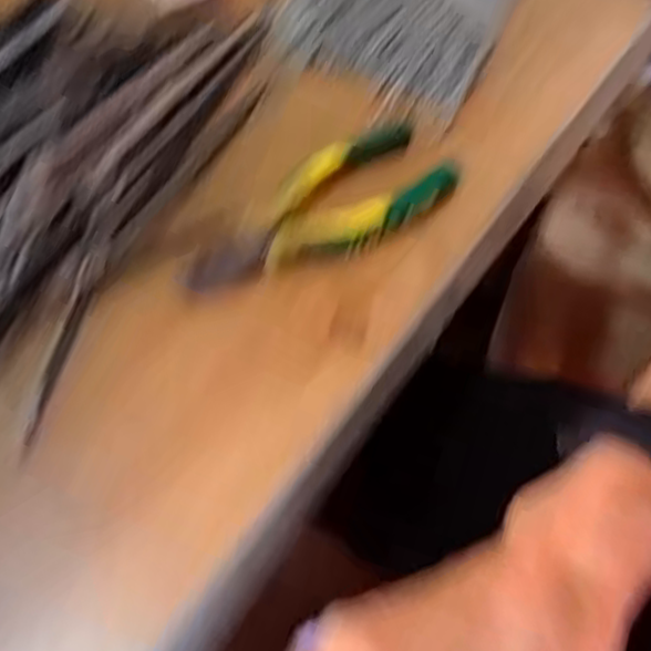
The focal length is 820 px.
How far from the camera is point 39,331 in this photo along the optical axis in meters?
0.387

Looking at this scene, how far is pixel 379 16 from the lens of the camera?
0.491 metres

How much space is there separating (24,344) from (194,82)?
17.6cm

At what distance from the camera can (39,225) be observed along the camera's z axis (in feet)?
1.311

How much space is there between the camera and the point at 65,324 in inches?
15.45

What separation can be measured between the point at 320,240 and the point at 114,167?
11.8cm

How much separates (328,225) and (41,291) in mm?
143

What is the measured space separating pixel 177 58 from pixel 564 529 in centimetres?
33.0

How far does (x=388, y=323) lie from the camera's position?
41.0 centimetres

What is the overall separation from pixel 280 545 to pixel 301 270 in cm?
12.7

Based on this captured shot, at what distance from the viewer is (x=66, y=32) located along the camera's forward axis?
17.82 inches

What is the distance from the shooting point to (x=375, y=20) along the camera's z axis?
1.608ft

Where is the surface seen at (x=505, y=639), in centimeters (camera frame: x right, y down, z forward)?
(5.3, 9.0, 25.5)

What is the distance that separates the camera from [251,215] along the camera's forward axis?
421 millimetres

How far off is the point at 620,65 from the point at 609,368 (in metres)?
0.356

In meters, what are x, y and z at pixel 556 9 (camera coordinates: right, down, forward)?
(0.159, -0.217, 0.534)

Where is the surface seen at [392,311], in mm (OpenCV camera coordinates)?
(34, -9, 411)

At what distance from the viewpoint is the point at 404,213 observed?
425 millimetres
